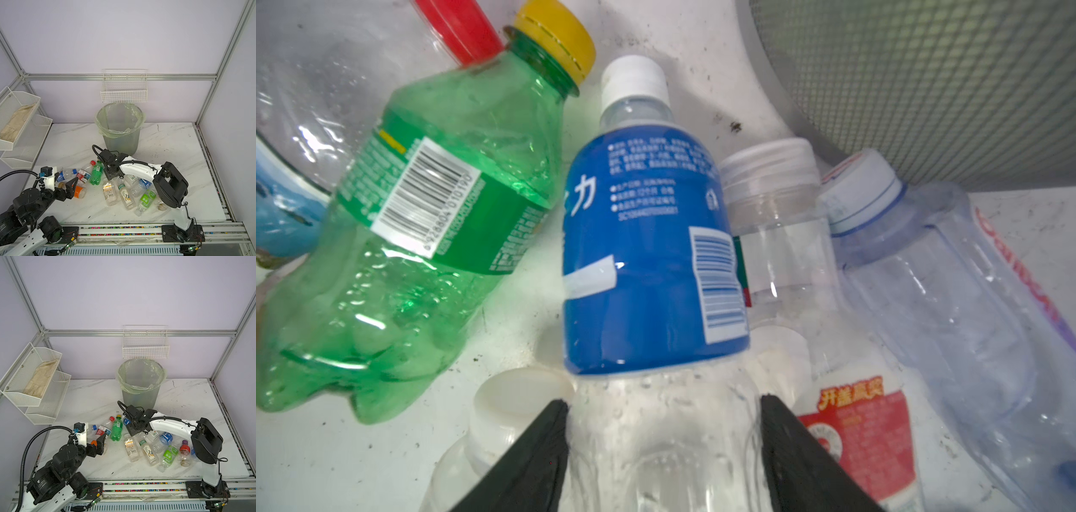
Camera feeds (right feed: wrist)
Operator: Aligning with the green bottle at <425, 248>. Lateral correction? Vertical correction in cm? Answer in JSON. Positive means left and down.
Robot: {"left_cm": 7.4, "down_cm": -4.6}
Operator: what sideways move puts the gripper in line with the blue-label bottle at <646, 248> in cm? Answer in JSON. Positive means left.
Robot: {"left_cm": 0.3}
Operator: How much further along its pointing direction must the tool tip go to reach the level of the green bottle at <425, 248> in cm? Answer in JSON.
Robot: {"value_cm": 2.1}
